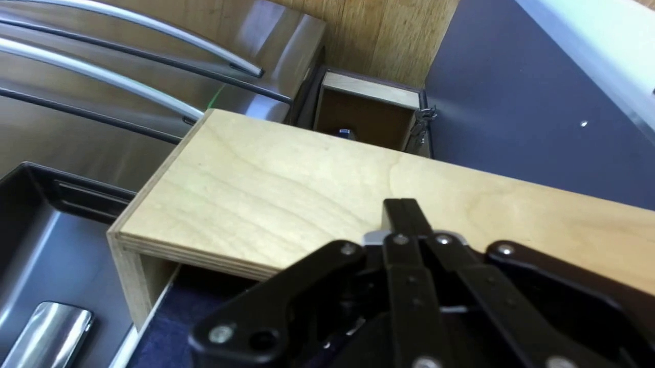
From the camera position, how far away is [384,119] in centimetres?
130.1

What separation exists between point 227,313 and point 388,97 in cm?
121.6

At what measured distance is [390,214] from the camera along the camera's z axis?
0.500 ft

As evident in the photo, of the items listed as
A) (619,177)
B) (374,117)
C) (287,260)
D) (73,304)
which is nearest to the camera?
(287,260)

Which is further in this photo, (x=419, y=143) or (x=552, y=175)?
(x=419, y=143)

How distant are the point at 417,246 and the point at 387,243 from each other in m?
0.011

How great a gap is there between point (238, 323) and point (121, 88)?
732 mm

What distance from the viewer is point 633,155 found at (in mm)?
352

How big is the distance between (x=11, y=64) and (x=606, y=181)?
94.4 cm

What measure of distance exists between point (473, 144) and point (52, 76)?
80.0 cm

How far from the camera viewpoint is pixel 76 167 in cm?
53.8

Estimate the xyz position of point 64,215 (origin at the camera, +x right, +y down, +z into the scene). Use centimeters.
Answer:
(-38.9, 4.4, 55.1)

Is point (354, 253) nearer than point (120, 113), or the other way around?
point (354, 253)

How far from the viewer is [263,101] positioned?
0.782 m

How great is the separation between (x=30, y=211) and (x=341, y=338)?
57.8 cm

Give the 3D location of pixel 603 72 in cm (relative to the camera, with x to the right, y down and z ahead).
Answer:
(33.9, -14.1, 46.7)

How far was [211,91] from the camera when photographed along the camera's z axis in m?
0.767

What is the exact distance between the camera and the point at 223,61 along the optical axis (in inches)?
33.66

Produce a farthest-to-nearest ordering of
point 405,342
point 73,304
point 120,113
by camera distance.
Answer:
1. point 120,113
2. point 73,304
3. point 405,342

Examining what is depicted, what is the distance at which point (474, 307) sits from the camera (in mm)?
92

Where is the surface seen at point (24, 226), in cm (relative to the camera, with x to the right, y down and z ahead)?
(-41.5, 5.6, 51.0)

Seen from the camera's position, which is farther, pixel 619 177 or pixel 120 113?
pixel 120 113

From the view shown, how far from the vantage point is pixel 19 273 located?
50.0 cm
